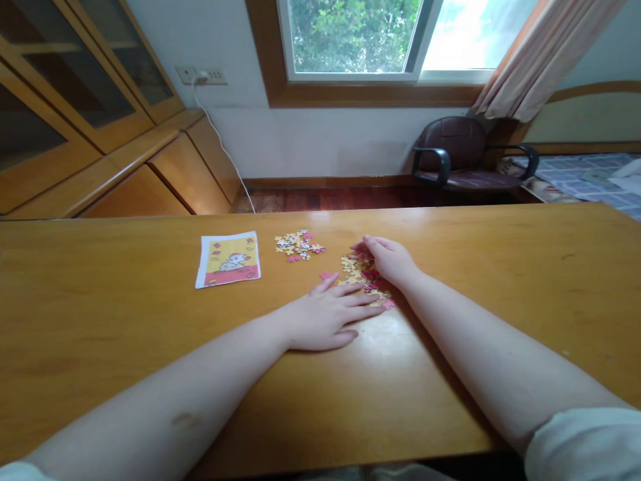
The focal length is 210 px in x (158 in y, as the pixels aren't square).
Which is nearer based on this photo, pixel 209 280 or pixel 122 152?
pixel 209 280

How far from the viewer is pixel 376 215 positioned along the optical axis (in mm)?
503

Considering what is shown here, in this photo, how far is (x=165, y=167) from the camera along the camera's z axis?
877mm

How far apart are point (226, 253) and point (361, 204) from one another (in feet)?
4.715

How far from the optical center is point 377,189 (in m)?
1.864

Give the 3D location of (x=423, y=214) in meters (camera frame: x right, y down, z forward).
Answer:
(0.250, -0.086, 0.497)

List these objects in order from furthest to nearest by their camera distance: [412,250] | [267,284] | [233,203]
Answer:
[233,203], [412,250], [267,284]

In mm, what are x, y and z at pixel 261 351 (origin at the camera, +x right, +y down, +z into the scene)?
(-65, 165, 235)

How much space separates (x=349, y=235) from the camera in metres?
0.450

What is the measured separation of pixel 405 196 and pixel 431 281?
1688 mm

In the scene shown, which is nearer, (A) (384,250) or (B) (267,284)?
(A) (384,250)

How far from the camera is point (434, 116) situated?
1.398 m

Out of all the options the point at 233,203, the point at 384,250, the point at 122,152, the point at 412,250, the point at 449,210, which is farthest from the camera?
the point at 233,203

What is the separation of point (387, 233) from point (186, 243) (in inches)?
16.78

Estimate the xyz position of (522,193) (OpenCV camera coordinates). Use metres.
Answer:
(1.338, -0.415, 1.322)

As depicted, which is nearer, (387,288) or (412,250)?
(387,288)

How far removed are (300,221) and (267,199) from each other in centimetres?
140.3

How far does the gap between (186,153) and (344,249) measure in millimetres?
1091

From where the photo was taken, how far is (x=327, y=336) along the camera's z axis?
0.850 feet

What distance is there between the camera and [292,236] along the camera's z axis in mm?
447

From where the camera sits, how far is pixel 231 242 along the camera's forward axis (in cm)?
43.9

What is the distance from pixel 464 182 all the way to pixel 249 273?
135.5cm

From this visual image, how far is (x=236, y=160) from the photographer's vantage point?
4.925 ft
